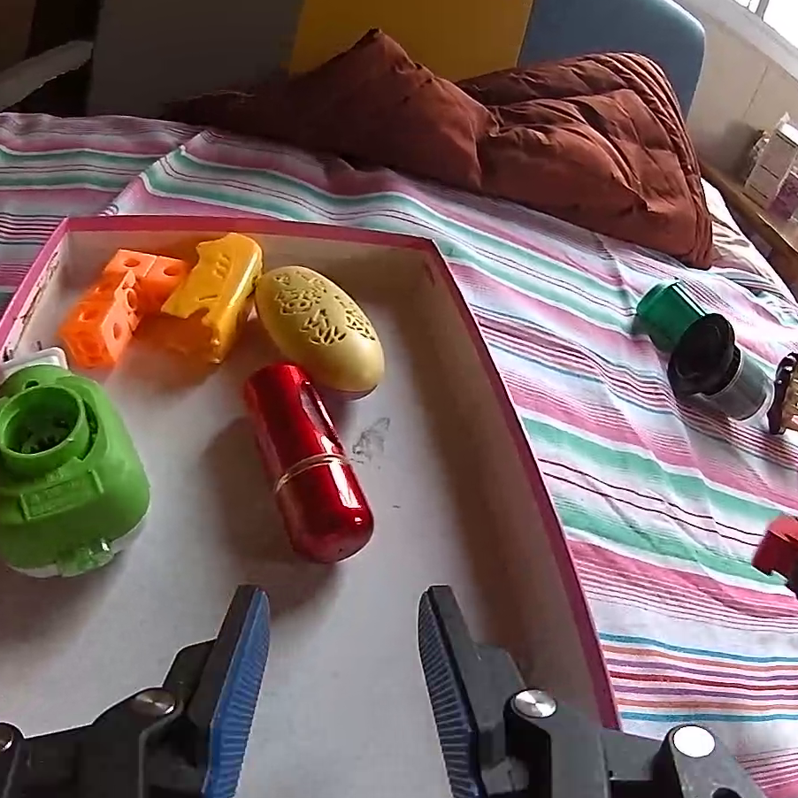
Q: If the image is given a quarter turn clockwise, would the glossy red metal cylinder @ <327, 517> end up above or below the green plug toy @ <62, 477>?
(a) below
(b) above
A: a
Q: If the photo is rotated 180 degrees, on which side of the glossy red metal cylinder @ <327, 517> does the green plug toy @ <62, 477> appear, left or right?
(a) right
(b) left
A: a
